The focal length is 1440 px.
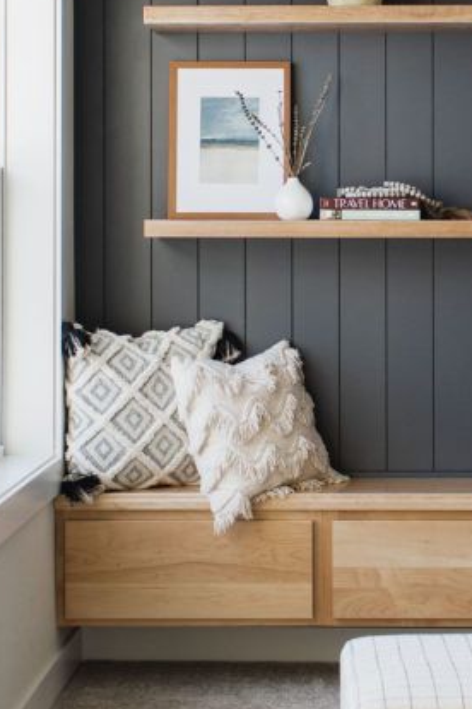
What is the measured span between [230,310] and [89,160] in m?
0.60

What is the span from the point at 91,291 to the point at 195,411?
0.57 m

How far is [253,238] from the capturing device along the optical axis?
4.14 m

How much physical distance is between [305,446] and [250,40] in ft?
3.86

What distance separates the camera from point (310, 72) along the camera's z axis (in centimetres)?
410

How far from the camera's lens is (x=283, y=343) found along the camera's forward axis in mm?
4137

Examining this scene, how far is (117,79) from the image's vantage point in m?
4.17

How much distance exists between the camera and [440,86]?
4.08 meters

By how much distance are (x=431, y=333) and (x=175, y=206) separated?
2.71 ft

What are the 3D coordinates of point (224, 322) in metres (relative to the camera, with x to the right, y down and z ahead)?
(-0.03, -0.09, 4.19)

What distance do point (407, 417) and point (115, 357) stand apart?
858 mm

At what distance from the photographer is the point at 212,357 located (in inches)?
163

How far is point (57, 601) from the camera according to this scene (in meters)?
3.99

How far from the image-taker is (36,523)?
12.4ft

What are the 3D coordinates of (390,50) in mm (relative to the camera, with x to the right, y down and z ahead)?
(444, -876, 4072)

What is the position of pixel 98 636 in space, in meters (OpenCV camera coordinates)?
(-0.39, 0.80, 4.28)

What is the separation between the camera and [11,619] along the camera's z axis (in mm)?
3515

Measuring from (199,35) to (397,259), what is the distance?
869 millimetres
